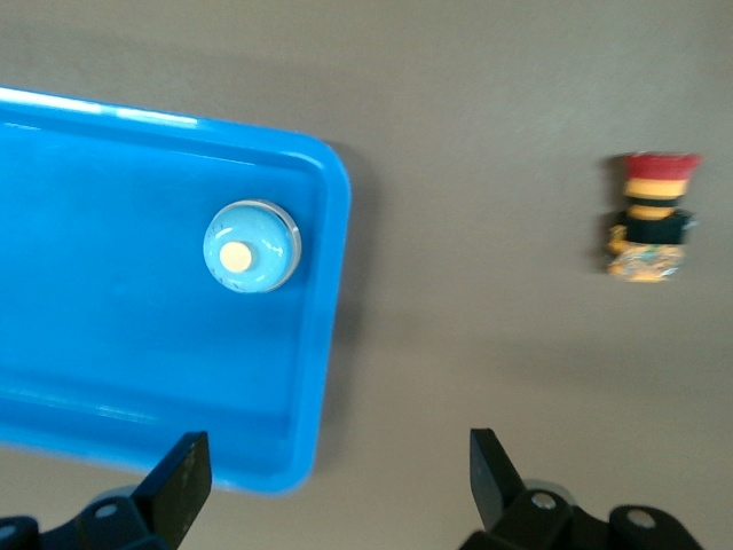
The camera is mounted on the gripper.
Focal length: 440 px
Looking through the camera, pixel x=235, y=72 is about 28.8 centimeters away.
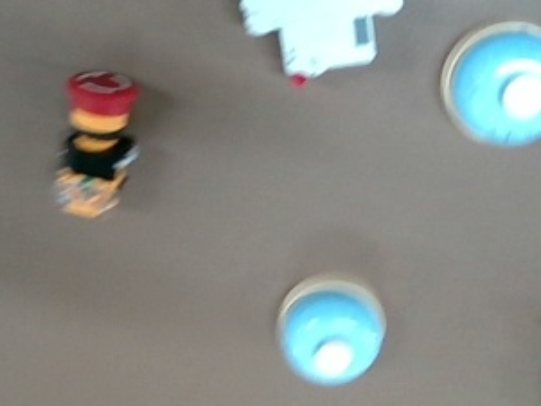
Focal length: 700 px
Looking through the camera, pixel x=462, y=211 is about 41.2 centimeters away.
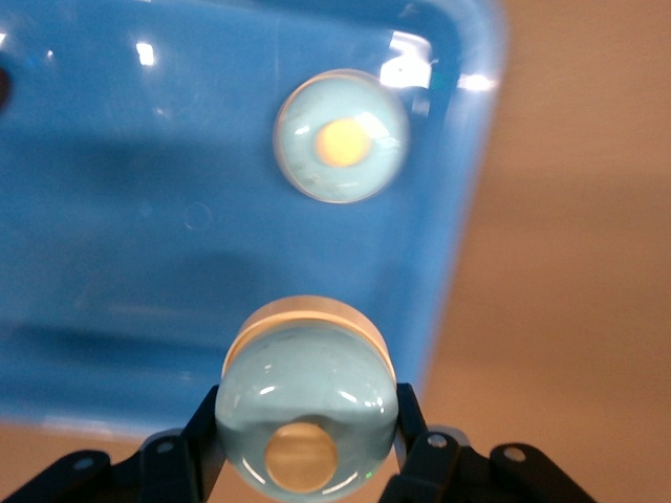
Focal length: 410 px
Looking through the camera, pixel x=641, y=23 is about 20.1 centimeters away.
